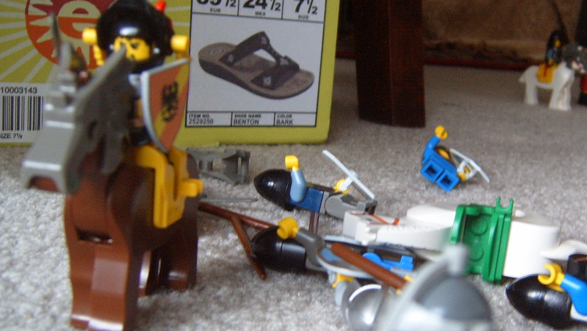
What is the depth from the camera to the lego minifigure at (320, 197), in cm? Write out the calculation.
Edges: (253, 180), (376, 205)
True size parallel to the image plane ≈ 4.6 cm
Size in pixels = √((376 − 253)² + (205 − 180)²) = 126 px
Focal length ≈ 810 px
Distance from the camera = focal length × true size / size in pixels = 810 × 4.6 / 126 = 29.6 cm
